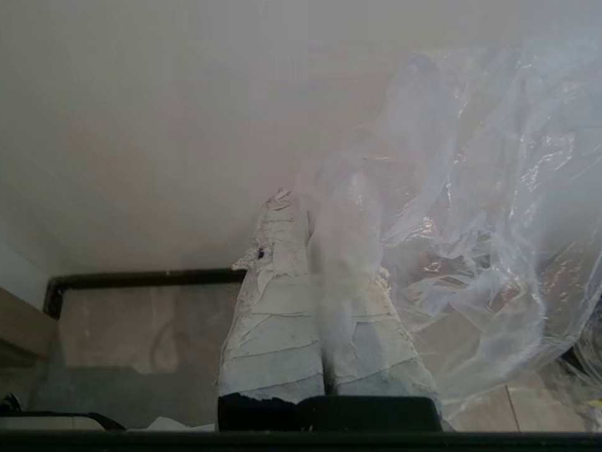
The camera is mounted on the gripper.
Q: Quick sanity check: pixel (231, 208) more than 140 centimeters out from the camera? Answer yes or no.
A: No
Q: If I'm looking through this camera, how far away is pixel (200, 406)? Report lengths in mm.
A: About 703 millimeters
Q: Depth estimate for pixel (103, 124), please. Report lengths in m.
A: About 0.436 meters
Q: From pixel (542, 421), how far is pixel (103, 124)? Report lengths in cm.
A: About 85.0 centimeters
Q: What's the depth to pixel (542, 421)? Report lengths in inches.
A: About 29.3 inches
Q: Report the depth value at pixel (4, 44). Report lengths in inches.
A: About 13.5 inches
